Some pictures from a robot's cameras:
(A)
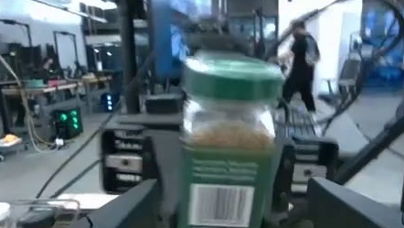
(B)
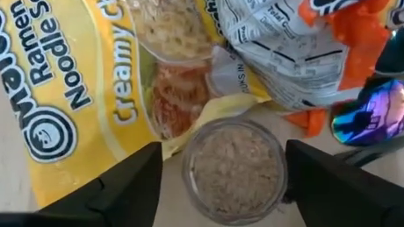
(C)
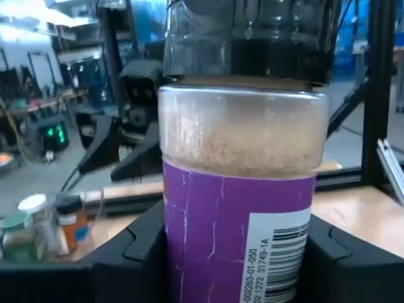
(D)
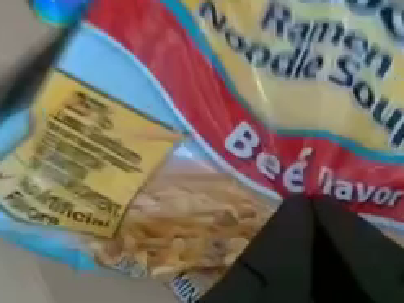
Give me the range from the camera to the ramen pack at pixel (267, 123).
0.12 m.
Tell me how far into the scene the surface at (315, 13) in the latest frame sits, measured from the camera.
I'd estimate 0.12 m.
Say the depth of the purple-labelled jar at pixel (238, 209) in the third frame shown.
0.06 m, roughly.
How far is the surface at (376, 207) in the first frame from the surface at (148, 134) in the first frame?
approx 0.17 m
